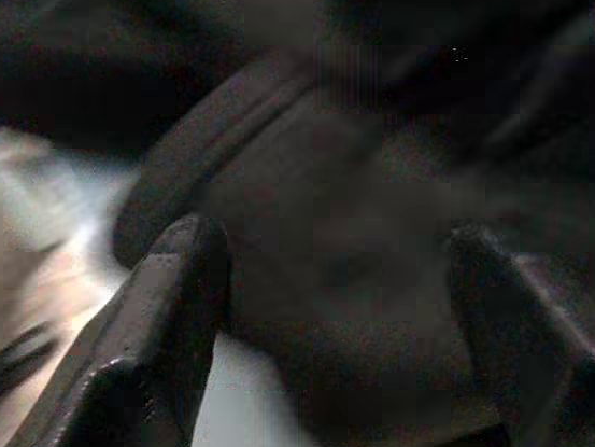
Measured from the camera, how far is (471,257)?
0.089 m

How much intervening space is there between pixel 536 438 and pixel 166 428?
5.8cm

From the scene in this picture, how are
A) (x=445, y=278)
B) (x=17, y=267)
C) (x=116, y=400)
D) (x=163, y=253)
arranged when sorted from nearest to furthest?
(x=116, y=400) < (x=163, y=253) < (x=445, y=278) < (x=17, y=267)

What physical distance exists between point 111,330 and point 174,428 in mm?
18

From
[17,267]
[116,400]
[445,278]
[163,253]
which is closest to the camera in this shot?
[116,400]

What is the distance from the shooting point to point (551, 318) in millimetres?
62

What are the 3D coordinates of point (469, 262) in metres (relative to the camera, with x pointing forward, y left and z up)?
(0.090, -0.036, -0.008)

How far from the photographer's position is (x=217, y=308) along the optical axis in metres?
0.086

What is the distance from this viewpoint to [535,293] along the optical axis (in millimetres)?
66

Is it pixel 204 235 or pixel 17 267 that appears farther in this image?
pixel 17 267

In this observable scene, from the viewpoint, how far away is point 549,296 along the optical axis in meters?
0.065

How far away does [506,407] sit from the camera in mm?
75

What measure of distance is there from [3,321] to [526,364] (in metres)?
1.063

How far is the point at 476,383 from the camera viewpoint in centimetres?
10.0

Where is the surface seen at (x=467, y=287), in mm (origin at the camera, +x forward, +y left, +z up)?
(90, -36, -13)

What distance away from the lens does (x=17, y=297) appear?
917mm

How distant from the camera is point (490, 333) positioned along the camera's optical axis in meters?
0.080

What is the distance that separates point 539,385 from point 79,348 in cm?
6.8

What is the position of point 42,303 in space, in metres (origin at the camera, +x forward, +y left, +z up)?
(0.898, 0.514, -0.161)

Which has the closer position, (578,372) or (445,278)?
(578,372)

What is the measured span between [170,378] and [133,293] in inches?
0.55

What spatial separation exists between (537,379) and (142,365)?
5.8 centimetres
